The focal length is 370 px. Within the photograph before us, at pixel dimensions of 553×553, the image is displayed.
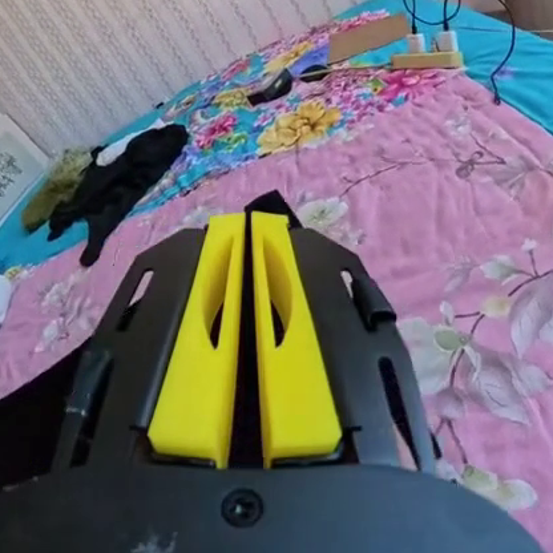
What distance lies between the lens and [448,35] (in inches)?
26.90

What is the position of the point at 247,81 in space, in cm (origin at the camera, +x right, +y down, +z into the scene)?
(-9.9, -71.1, 124.0)

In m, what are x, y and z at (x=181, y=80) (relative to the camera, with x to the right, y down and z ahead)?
(-0.470, -0.968, 1.639)

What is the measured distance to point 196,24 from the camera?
1.440 meters

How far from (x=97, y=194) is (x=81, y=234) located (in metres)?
0.134

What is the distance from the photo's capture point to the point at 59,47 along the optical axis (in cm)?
144.8

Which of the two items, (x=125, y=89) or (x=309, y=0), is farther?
(x=125, y=89)

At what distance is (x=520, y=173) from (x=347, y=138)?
35.3 cm

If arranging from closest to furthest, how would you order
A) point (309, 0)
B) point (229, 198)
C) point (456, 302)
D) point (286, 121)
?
point (456, 302) < point (229, 198) < point (286, 121) < point (309, 0)

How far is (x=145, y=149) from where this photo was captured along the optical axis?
3.264ft

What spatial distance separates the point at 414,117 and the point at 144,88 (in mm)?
1531

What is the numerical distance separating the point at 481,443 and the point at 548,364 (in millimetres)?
95

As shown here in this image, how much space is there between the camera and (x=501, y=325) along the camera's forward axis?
34.5 cm

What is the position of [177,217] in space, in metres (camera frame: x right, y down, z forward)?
(-0.219, -0.128, 0.793)

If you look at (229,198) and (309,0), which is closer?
(229,198)

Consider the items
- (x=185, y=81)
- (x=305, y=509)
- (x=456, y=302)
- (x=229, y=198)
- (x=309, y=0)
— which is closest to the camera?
(x=305, y=509)

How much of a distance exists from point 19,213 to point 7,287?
811 mm

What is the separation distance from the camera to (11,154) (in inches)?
65.27

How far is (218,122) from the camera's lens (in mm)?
1088

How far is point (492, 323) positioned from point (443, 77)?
23.23 inches

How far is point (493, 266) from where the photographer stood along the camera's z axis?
0.390m

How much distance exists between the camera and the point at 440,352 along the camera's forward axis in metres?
0.359

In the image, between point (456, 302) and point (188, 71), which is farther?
point (188, 71)
